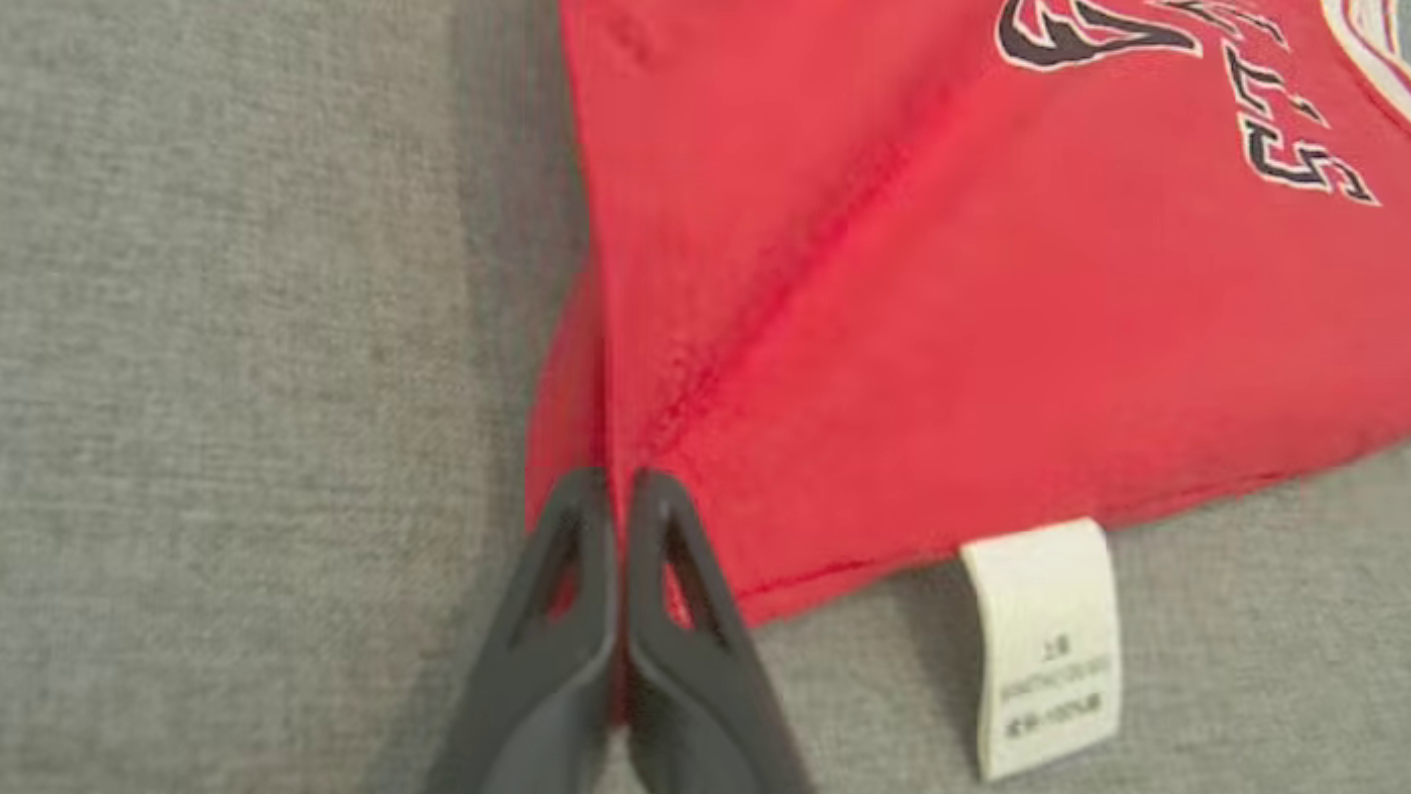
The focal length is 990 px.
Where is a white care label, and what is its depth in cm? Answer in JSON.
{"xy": [1042, 570], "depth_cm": 13.3}
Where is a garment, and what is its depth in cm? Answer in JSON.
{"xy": [1068, 243], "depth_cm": 18.3}
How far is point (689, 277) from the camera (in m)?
0.134
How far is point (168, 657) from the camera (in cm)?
9.6
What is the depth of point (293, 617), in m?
0.102
